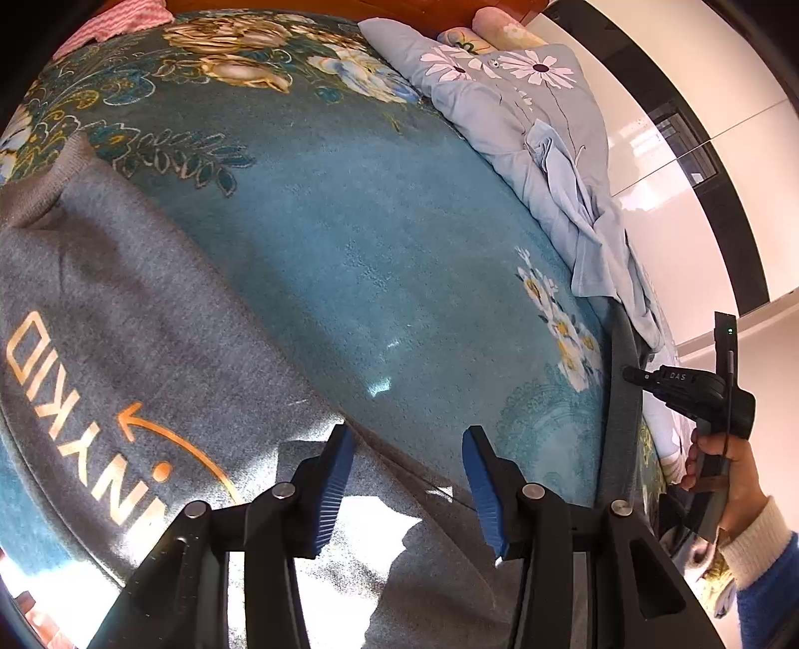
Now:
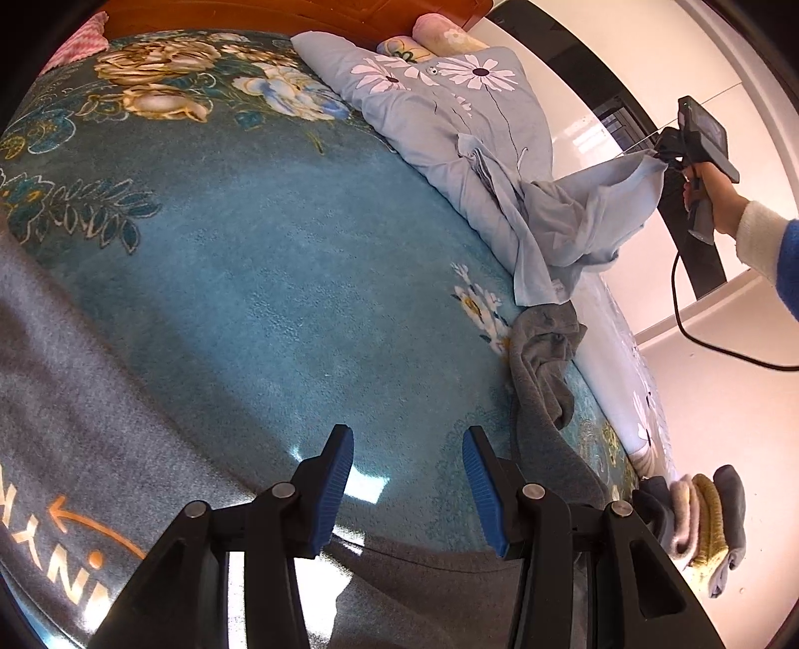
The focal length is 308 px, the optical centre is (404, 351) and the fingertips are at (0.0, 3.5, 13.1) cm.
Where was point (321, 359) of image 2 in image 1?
[405, 311]
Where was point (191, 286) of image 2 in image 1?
[288, 231]
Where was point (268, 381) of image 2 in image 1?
[358, 322]
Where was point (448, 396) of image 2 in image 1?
[511, 364]
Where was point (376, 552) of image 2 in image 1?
[441, 492]
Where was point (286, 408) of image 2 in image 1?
[372, 349]
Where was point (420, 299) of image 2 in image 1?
[490, 274]
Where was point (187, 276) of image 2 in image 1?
[285, 222]
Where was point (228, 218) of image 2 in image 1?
[320, 178]
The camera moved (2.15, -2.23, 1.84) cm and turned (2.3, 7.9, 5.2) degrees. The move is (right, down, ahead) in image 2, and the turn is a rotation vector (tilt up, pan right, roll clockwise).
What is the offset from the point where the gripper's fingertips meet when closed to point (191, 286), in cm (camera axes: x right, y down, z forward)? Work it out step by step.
Same point in image 1: (288, 231)
Lens distortion: too large to triangulate
Estimated depth ≈ 14.1 cm
Right of the camera ≈ -12.1 cm
Down from the camera ≈ -3.7 cm
Offset = (right, down, depth) - fingertips = (-12.1, -3.7, 14.1) - (0.0, 3.5, 13.1) = (-12.1, -7.2, 1.0) cm
Between the fingers? no
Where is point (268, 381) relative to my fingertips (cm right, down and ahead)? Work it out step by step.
Same point in image 1: (358, 322)
Lens distortion: too large to triangulate
Estimated depth ≈ 15.4 cm
Right of the camera ≈ -7.3 cm
Down from the camera ≈ 1.6 cm
Offset = (right, down, depth) - fingertips = (-7.3, 1.6, 15.4) - (0.0, 3.5, 13.1) = (-7.3, -1.9, 2.3) cm
Between the fingers? no
